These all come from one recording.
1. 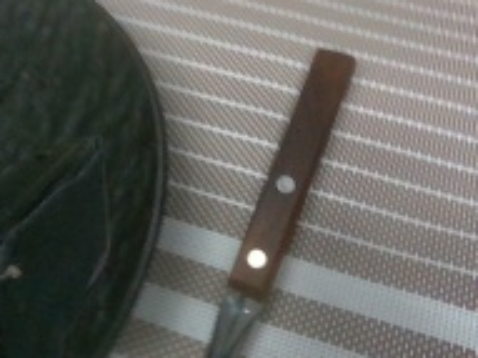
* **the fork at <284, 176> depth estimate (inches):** 7
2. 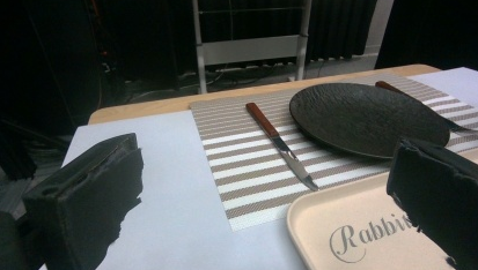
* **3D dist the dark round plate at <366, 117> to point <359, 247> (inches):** 9
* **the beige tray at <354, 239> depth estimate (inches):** 9
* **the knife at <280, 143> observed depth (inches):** 13
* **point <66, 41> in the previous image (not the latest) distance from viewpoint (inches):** 8
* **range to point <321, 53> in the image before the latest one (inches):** 8
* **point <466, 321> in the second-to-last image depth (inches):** 7
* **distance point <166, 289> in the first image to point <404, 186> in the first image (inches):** 3
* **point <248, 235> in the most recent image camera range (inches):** 9
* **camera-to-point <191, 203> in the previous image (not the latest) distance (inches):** 7
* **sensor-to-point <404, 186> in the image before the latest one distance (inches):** 7
